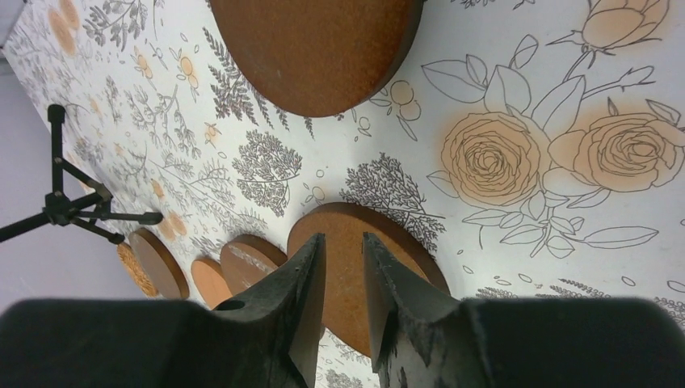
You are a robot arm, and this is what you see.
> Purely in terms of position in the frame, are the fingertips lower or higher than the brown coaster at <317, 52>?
Lower.
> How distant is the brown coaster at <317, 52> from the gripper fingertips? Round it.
8 centimetres.
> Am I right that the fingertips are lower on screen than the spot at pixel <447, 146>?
Yes.
